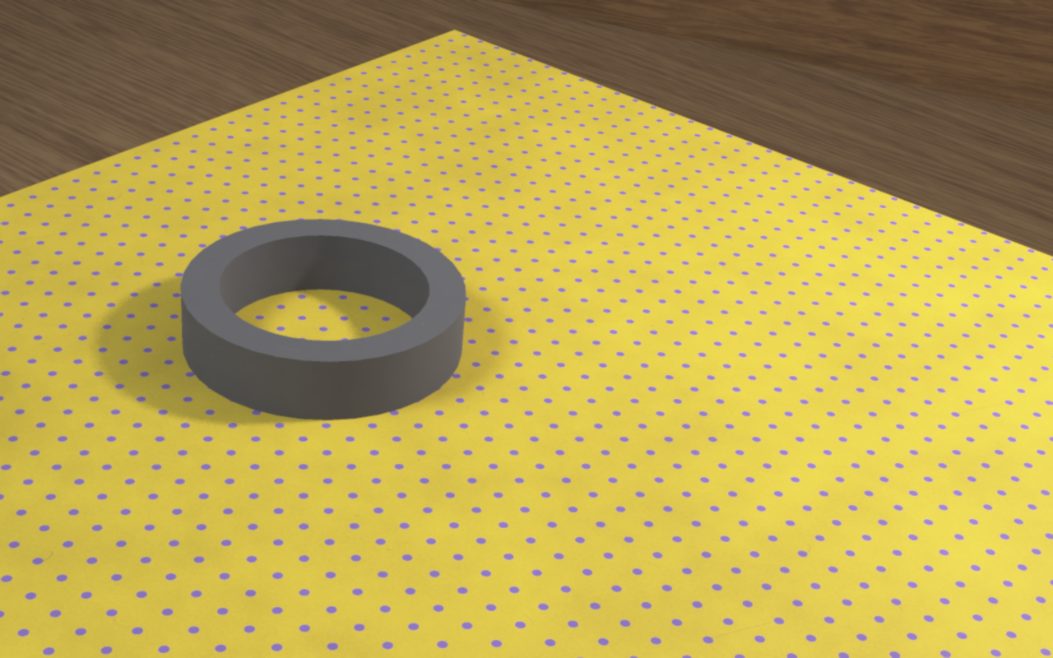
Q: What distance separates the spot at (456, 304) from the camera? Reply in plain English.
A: Approximately 60.3 centimeters.
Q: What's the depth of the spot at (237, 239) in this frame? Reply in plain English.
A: Approximately 63.1 centimeters.
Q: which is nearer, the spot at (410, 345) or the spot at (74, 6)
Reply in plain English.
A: The spot at (410, 345) is the nearer one.
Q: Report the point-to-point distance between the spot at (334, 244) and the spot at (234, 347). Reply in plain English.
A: Roughly 8.6 centimeters.
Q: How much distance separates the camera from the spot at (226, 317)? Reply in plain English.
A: About 58.2 centimeters from the camera.
